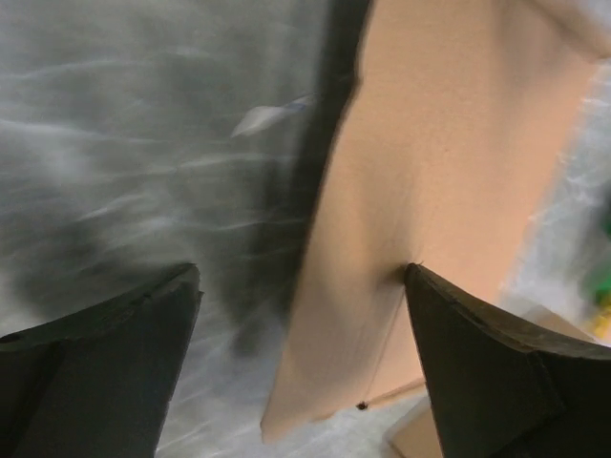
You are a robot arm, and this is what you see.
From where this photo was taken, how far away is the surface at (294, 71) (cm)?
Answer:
14.2 centimeters
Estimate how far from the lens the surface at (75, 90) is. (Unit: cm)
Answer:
10.6 centimeters
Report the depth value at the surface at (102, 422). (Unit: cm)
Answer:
8.4 centimeters
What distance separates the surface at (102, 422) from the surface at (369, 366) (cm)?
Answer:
11.3 centimeters
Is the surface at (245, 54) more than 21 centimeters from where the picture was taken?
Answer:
no
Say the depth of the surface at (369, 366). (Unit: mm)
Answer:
168 millimeters
